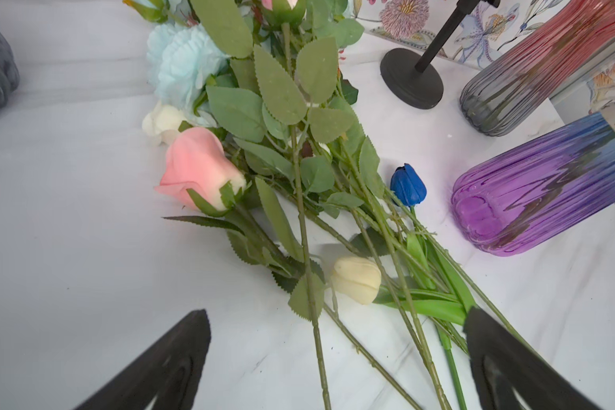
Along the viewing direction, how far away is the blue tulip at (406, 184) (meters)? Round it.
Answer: approx. 0.28 m
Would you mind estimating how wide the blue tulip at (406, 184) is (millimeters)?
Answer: approx. 30 mm
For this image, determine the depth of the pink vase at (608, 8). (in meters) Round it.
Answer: approx. 0.29 m
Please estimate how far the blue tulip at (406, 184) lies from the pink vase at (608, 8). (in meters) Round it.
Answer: approx. 0.29 m
